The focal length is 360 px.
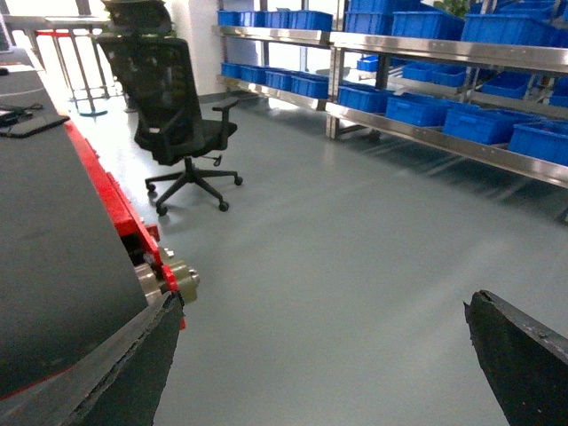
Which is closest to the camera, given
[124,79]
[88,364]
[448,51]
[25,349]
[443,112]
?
[88,364]

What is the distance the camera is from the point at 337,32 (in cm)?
276.2

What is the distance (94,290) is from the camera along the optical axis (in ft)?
1.42

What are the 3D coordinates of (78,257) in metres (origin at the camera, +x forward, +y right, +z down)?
(0.480, -0.284, 0.050)

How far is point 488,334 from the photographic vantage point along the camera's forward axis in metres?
0.09

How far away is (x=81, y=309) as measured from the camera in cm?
41.3

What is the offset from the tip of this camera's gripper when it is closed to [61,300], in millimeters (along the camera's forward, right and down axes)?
(314, -275, 70)

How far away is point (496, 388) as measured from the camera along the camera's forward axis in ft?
0.29

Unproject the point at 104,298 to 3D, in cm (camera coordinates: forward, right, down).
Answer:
(42.9, -22.3, 9.4)

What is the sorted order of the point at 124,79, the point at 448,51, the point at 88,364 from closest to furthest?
the point at 88,364 → the point at 124,79 → the point at 448,51

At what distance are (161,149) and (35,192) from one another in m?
1.34

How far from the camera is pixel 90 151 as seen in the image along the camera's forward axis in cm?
83.8

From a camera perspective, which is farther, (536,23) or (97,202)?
(536,23)

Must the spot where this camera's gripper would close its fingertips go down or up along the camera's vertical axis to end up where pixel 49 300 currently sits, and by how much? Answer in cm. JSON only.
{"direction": "down", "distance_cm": 7.0}

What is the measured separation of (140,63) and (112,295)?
1.62 m

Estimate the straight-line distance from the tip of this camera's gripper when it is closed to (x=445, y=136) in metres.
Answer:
2.52

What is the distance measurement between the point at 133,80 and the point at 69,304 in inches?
66.51

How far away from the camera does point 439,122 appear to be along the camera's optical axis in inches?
100.73

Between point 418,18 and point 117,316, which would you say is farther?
point 418,18

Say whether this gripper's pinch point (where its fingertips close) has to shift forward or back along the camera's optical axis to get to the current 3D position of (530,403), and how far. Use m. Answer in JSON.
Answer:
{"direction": "back", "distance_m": 0.023}

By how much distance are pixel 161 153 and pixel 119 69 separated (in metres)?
0.45

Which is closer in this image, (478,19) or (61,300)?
(61,300)

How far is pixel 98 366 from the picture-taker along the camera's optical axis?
0.07m

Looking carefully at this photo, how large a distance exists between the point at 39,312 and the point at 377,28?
2707mm

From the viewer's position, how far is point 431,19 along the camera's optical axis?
2.18 meters

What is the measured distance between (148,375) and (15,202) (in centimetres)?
69.6

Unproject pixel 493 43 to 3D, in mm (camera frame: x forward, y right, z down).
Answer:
(2000, 1143, -997)
